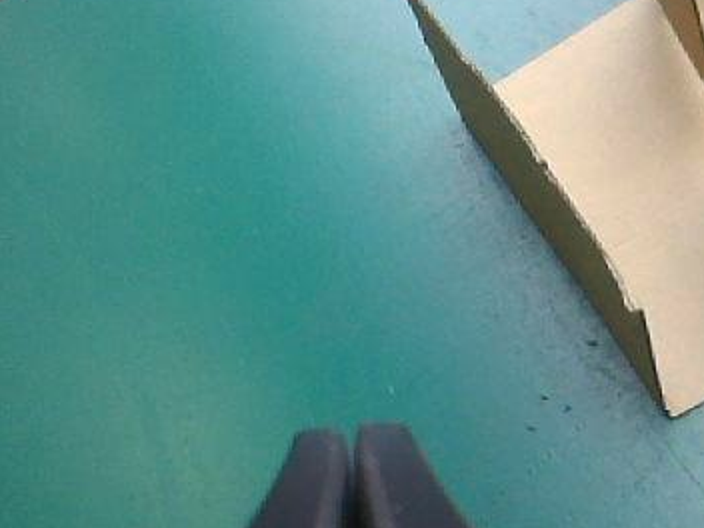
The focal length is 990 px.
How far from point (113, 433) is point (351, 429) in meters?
0.12

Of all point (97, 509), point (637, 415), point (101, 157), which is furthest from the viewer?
point (101, 157)

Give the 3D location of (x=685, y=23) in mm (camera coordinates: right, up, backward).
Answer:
(137, 99, -408)

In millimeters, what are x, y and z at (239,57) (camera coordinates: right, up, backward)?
(-63, 117, -552)

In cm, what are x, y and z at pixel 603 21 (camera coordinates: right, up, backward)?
(11.8, 11.5, -46.6)

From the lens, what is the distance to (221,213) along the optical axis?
50.9cm

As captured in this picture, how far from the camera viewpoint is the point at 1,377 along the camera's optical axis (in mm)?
520

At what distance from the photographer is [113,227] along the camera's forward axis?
53.5cm

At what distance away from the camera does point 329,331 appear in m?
0.45

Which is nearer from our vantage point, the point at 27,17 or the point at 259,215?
the point at 259,215

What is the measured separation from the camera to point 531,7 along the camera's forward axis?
0.49 m

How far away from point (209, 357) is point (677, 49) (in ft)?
0.85

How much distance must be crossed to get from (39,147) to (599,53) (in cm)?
32.7

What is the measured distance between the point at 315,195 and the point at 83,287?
137 mm

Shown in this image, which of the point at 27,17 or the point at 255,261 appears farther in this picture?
the point at 27,17

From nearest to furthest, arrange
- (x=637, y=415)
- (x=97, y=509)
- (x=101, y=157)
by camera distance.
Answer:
(x=637, y=415)
(x=97, y=509)
(x=101, y=157)

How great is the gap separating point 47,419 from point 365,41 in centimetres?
25.4

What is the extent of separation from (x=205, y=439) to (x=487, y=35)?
0.24m

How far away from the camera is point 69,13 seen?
0.63 meters

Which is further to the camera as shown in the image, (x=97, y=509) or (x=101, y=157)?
(x=101, y=157)

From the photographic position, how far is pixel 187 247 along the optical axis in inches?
20.01

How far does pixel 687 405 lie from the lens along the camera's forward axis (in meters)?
0.38

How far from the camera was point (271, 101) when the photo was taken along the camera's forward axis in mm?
529
